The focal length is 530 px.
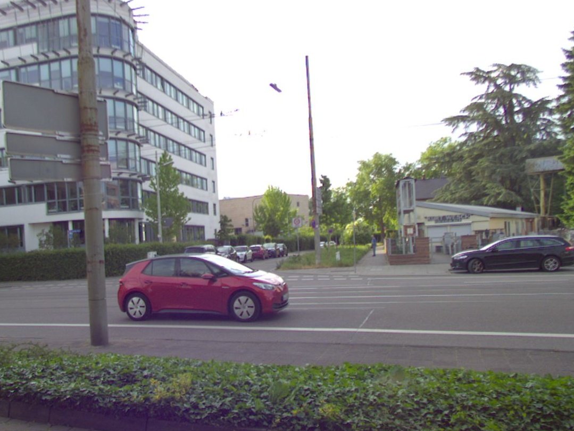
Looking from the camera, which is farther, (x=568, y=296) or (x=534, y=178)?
(x=534, y=178)

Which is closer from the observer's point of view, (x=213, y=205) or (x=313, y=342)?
(x=313, y=342)

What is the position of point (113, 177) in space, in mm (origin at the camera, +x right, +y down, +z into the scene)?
(-3272, -705, 9663)

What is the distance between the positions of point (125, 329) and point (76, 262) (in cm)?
2103

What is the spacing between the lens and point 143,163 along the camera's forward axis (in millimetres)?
51115

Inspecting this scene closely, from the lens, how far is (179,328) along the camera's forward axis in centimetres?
1132

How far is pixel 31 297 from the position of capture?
21106 millimetres

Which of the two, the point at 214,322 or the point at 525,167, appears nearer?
the point at 214,322

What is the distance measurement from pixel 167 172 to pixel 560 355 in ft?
120

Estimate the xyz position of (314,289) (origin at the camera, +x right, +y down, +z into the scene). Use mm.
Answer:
(920, 2559, 19127)

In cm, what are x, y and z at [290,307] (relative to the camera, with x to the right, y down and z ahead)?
(6, 236, 1401)

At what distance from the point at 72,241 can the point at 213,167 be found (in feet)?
125

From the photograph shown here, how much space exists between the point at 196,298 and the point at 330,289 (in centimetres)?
760

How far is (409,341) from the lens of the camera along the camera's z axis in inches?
367

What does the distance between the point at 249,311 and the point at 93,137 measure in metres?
5.16

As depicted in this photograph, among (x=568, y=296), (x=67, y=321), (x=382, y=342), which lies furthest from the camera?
(x=568, y=296)

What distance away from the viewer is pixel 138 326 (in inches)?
464

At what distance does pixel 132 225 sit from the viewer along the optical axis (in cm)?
4225

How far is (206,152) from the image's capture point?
70.9 m

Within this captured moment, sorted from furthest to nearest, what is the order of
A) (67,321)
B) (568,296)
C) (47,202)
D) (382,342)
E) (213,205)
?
(213,205)
(47,202)
(568,296)
(67,321)
(382,342)

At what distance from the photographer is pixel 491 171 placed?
240ft

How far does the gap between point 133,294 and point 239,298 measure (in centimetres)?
271

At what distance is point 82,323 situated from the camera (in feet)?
41.2
